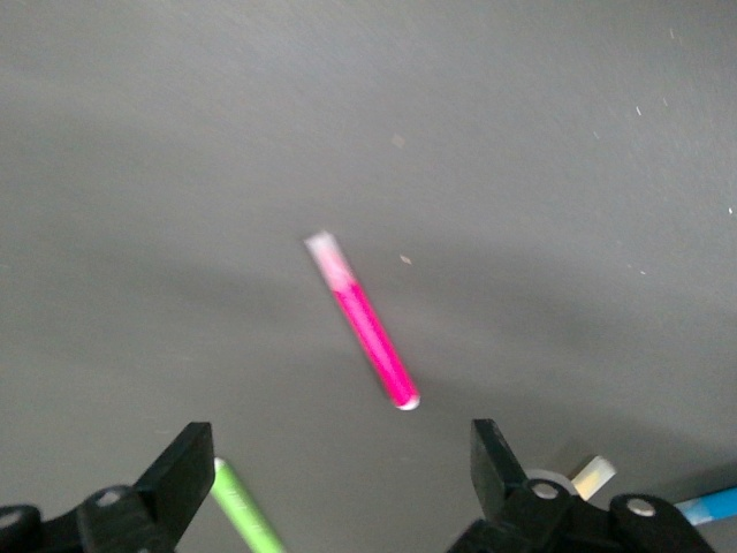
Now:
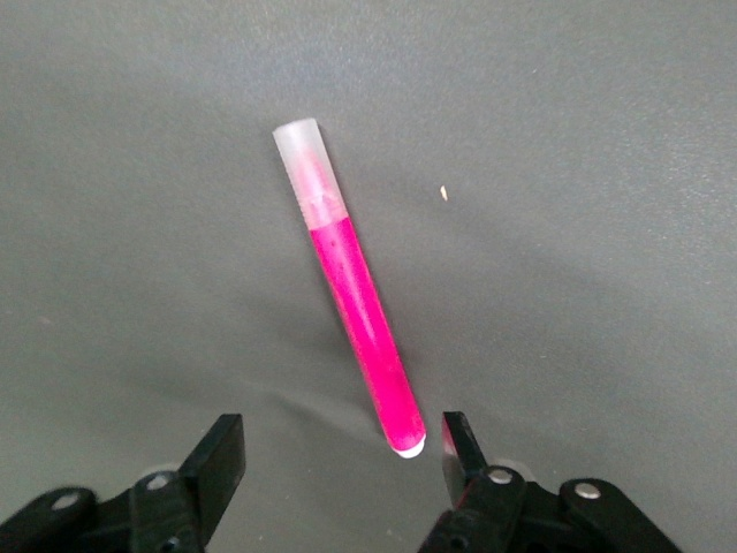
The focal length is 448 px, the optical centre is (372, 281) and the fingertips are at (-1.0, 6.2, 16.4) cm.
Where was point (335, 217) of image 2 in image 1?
[350, 284]
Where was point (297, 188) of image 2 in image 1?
[322, 269]
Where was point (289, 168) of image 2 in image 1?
[316, 259]
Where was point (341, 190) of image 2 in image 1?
[352, 268]
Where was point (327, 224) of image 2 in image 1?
[344, 287]
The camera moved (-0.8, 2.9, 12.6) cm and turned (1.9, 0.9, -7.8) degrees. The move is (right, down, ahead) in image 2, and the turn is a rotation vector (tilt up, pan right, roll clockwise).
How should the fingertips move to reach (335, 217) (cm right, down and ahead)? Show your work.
Match in image 1: (350, 284)
Lens distortion: small
Corrected for the turn = (350, 284) rotated by (-1.9, -0.9, 7.8) degrees = (342, 295)
Parallax in y = 295 - 217 = 78 px
Pixels from centre = 295 - 281 = 14 px
Depth = (focal length · move down - pixels from centre · move ahead) / parallax = (448 · 2.9 - 14 · 12.6) / 78 = (1299.2 - 176.4) / 78 = 1122.8 / 78 = 14.4 cm
Right of the camera = (x - centre x) · depth / focal length = (335 - 372) · 14.4 / 448 = -1.2 cm
Down from the camera = (y - centre y) · depth / focal length = (217 - 281) · 14.4 / 448 = -2.1 cm
From the fingertips = (right, down, depth) - fingertips = (-1.2, -2.1, 14.4) - (-1.0, 6.2, 16.4) = (-0.2, -8.3, -2.0) cm
Between the fingers? no
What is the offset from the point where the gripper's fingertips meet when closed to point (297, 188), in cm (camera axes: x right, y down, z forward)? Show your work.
Match in image 1: (322, 269)
Lens distortion: small
Corrected for the turn = (322, 269) rotated by (-1.9, -0.9, 7.8) degrees = (316, 277)
Parallax in y = 277 - 188 = 89 px
Pixels from centre = 277 - 281 = -4 px
Depth = (focal length · move down - pixels from centre · move ahead) / parallax = (448 · 2.9 - (-4) · 12.6) / 89 = (1299.2 - (-50.4)) / 89 = 1349.6 / 89 = 15.2 cm
Right of the camera = (x - centre x) · depth / focal length = (297 - 372) · 15.2 / 448 = -2.5 cm
Down from the camera = (y - centre y) · depth / focal length = (188 - 281) · 15.2 / 448 = -3.2 cm
From the fingertips = (right, down, depth) - fingertips = (-2.5, -3.2, 15.2) - (-1.0, 6.2, 16.4) = (-1.5, -9.4, -1.2) cm
Between the fingers? no
